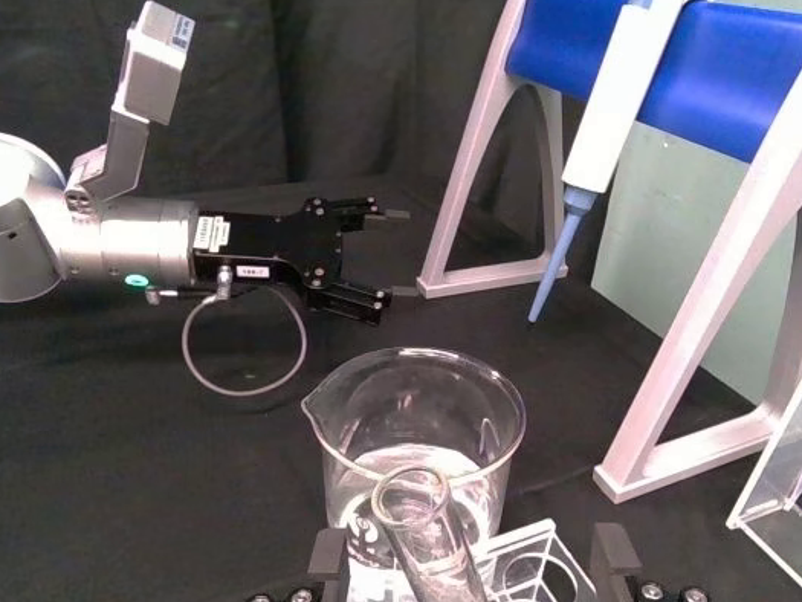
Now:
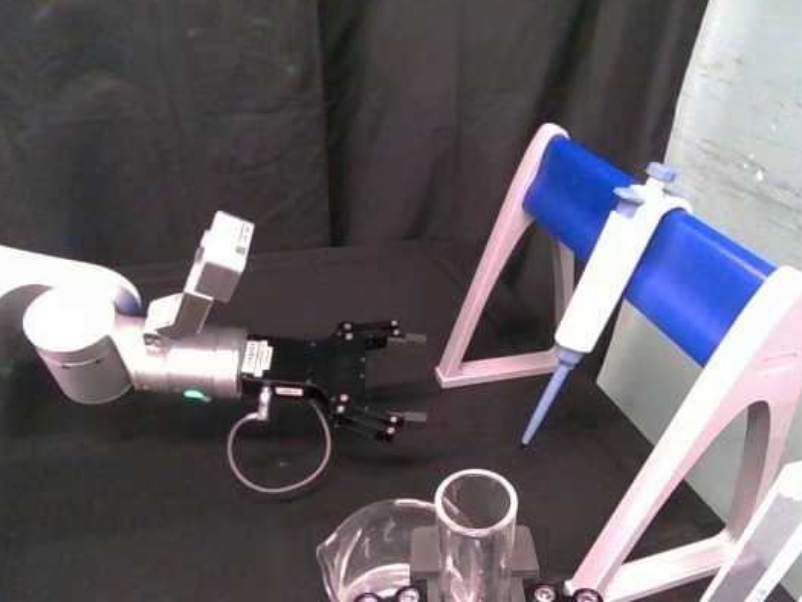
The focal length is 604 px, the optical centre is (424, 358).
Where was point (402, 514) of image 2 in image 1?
[405, 366]
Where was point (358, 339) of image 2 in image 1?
[331, 216]
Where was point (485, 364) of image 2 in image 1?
[470, 272]
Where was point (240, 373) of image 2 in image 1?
[192, 250]
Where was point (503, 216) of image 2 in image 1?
[483, 86]
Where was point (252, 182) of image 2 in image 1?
[196, 107]
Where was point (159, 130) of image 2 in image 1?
[84, 44]
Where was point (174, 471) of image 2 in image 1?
[121, 391]
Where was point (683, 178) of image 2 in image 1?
hidden
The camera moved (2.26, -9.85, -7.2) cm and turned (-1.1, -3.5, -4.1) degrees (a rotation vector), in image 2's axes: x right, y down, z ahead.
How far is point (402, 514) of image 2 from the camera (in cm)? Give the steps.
Same point in image 1: (405, 366)
Lens distortion: small
Without the rotation = (405, 366) rotated by (1.1, 3.5, 4.1) degrees = (442, 354)
Disparity in y = 354 - 514 = -160 px
Pixels from centre = 354 - 358 = -4 px
Depth = (focal length * move down - pixels from centre * move ahead) / disparity = (604 * (-9.85) - (-4) * (-7.2)) / (-160) = (-5949.4 - 28.8) / (-160) = -5978.2 / (-160) = 37.4 cm
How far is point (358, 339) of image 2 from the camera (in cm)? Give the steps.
Same point in image 1: (331, 216)
Lens distortion: small
Without the rotation = (331, 216) rotated by (1.1, 3.5, 4.1) degrees = (379, 200)
Disparity in y = 200 - 339 = -139 px
Pixels from centre = 200 - 358 = -158 px
Depth = (focal length * move down - pixels from centre * move ahead) / disparity = (604 * (-9.85) - (-158) * (-7.2)) / (-139) = (-5949.4 - 1137.6) / (-139) = -7087 / (-139) = 51.0 cm
